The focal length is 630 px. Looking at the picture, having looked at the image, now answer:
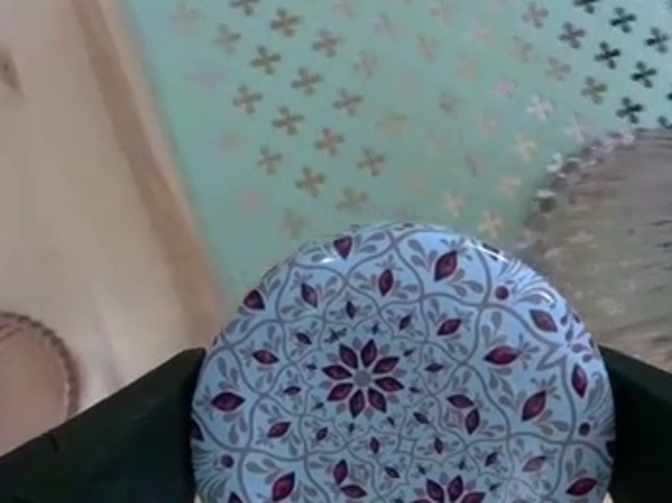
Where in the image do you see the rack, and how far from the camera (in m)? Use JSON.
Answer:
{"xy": [508, 66], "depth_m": 0.167}

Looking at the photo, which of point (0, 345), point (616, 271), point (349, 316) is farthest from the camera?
point (0, 345)

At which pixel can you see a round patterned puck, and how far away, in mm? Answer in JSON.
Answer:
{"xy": [401, 426], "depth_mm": 86}

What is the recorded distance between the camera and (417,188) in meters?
0.159

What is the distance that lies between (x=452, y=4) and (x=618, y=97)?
0.051 meters

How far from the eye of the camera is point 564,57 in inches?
6.69

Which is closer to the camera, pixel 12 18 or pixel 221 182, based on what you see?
pixel 221 182

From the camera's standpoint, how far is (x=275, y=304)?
8.7 cm

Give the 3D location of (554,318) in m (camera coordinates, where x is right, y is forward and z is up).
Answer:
(0.030, 0.086, -0.009)

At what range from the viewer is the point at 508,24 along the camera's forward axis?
0.169 metres

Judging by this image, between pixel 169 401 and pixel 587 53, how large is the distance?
0.145 meters

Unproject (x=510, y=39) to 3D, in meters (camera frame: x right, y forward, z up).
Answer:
(0.046, 0.169, 0.056)

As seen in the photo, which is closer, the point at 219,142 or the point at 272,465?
the point at 272,465

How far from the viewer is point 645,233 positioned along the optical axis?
0.141m

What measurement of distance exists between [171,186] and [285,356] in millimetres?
218

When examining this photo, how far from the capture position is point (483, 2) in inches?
6.66

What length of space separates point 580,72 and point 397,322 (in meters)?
0.117

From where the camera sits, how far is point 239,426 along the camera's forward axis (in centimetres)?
8.6

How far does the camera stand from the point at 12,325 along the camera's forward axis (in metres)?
0.271
